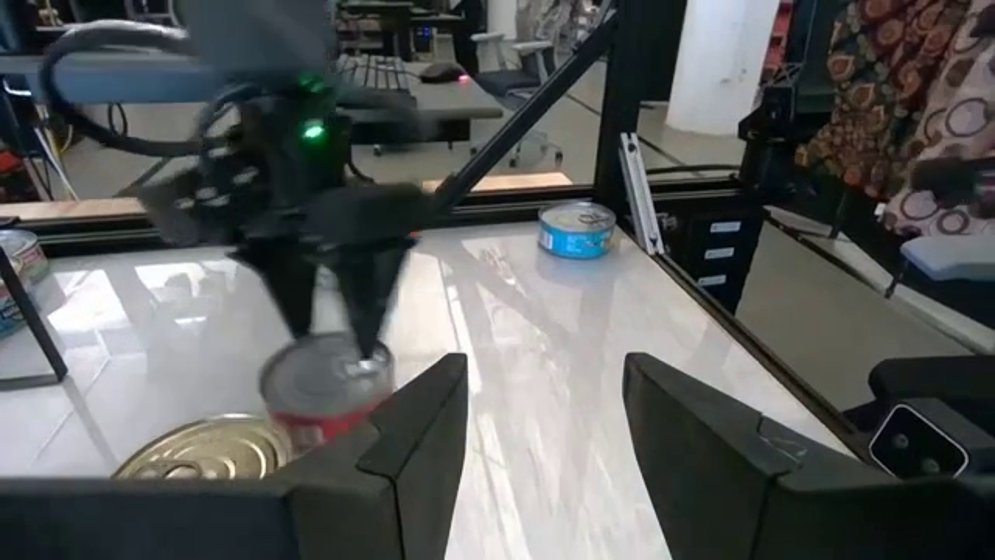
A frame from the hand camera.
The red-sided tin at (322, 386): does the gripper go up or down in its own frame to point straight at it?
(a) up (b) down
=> (b)
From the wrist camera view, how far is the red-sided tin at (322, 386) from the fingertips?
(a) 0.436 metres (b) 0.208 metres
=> (b)
